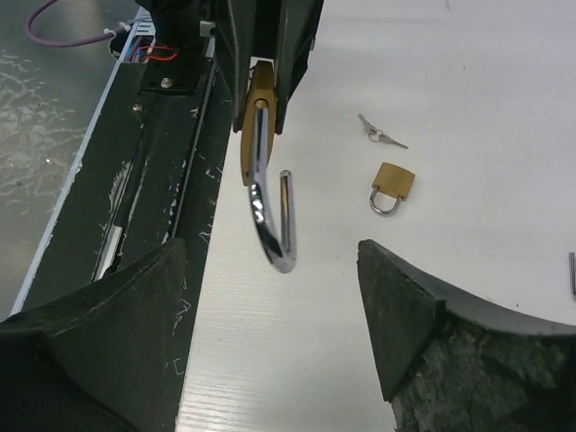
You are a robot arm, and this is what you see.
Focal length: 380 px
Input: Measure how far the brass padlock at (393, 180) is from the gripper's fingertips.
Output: 28.1 cm.
